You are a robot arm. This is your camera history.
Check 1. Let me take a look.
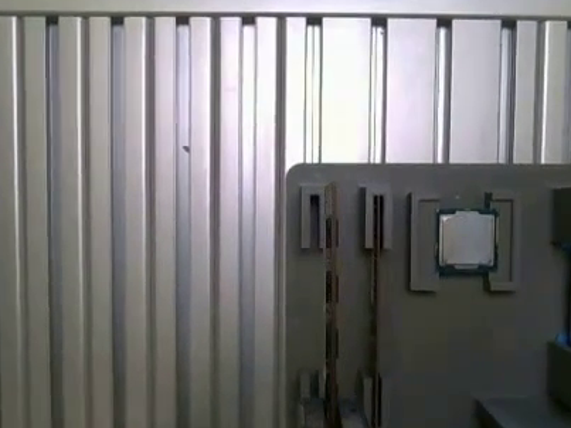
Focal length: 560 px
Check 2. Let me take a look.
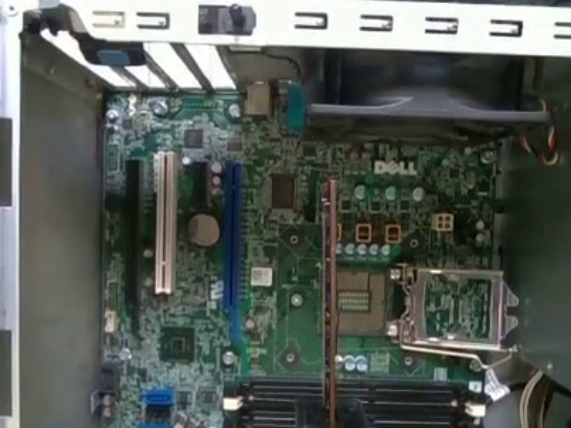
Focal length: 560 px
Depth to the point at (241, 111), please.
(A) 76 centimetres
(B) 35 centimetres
(B)
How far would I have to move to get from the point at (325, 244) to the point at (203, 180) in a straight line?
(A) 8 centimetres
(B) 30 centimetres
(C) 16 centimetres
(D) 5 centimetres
(A)
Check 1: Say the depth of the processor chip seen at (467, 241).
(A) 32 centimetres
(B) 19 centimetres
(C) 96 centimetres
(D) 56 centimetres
(A)
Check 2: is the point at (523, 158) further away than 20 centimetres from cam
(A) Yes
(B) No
(A)
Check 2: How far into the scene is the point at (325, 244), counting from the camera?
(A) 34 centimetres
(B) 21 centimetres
(A)
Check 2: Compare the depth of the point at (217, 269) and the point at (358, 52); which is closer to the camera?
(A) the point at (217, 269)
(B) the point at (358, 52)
(B)
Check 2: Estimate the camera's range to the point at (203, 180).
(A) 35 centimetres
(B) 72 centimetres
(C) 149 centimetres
(A)
